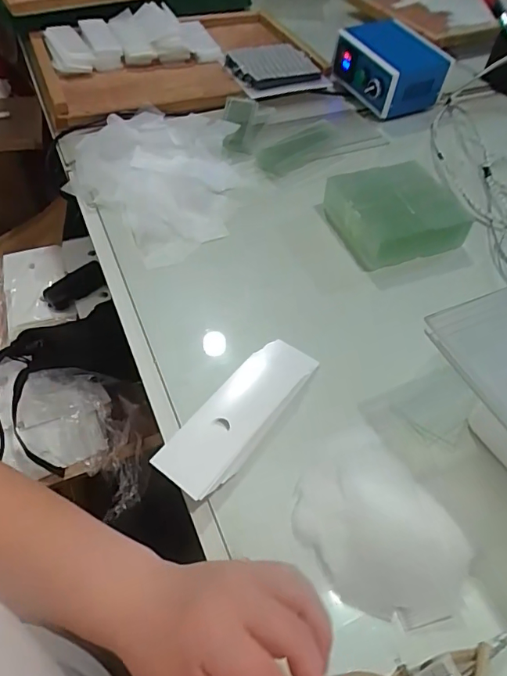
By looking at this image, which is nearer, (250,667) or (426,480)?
(250,667)

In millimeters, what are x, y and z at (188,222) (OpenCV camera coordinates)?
(-84, -150, 597)

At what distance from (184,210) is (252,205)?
0.312ft

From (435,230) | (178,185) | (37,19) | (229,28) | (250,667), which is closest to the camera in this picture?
(250,667)

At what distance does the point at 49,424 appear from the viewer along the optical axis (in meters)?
0.68

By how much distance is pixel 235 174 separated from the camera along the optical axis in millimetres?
657

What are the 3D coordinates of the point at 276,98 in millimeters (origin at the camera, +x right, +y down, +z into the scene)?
(39, -404, 780)

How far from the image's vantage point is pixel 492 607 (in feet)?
1.13

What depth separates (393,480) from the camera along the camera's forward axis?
39.8 cm

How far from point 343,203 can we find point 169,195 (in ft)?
0.75

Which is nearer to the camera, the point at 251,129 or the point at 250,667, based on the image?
the point at 250,667

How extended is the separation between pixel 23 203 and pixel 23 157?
0.477 feet

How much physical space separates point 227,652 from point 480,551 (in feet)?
0.79

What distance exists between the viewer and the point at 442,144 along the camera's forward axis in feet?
2.43

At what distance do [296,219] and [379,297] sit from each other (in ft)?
0.51

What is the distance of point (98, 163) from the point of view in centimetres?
63.2

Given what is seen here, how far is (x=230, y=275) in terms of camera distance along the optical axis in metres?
0.57

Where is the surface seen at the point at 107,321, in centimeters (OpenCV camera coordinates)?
(-22.9, -2.5, 72.3)

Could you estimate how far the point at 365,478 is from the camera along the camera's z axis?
40.0 centimetres

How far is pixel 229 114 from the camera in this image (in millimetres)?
725

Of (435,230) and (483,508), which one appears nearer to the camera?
(483,508)

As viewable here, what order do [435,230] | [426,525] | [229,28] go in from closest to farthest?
[426,525], [435,230], [229,28]

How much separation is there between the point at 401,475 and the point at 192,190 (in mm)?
443
